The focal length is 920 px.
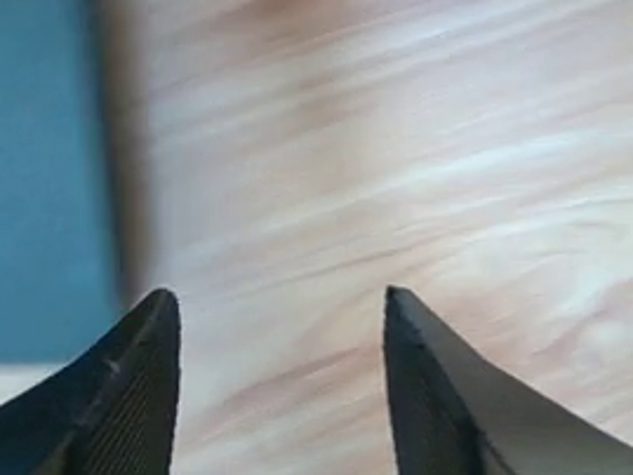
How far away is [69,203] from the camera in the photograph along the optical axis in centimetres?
18.6

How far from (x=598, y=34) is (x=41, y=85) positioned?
0.120 m

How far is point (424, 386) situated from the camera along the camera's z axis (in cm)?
10.6

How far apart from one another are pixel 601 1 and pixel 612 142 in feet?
0.111

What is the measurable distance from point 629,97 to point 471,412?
0.444 feet

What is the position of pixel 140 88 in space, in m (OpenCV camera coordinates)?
(-0.040, -0.034, 0.202)

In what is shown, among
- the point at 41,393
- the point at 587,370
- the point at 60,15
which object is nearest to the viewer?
the point at 41,393

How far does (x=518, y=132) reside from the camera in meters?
0.211

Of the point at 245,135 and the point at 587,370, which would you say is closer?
the point at 245,135

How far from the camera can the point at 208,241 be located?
221 mm

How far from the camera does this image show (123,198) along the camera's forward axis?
215 mm

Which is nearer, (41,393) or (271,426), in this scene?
(41,393)

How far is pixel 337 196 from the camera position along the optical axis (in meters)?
0.217

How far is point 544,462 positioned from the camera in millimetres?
82

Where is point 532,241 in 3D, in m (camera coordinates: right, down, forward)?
(0.053, 0.001, 0.225)

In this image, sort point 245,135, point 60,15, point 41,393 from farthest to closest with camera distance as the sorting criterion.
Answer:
point 245,135
point 60,15
point 41,393

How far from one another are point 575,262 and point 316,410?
78 mm

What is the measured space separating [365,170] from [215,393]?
0.074 meters

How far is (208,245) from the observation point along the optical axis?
222mm

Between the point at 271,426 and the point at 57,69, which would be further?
the point at 271,426

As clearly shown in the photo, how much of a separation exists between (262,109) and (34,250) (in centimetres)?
5.9

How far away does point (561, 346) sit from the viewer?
0.239 meters

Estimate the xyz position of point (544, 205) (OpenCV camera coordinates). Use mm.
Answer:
(55, -8, 220)
